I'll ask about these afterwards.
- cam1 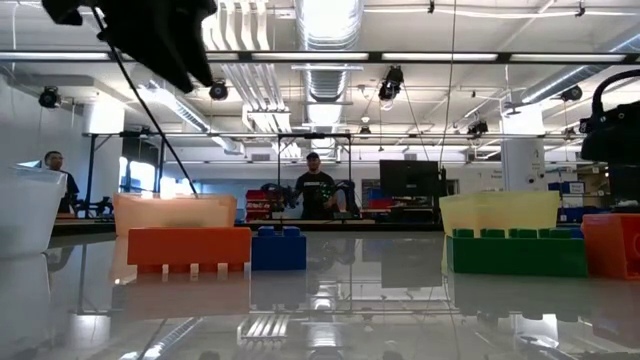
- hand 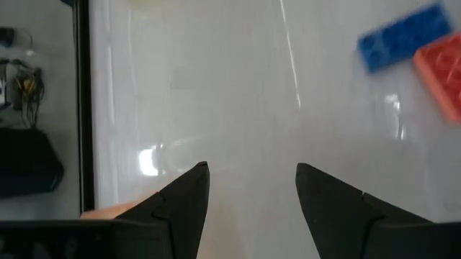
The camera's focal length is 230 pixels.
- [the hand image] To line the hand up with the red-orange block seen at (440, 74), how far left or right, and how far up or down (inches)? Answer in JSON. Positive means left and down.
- {"left_in": -6.2, "down_in": -1.4}
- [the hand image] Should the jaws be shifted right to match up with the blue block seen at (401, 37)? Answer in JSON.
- {"value": true}
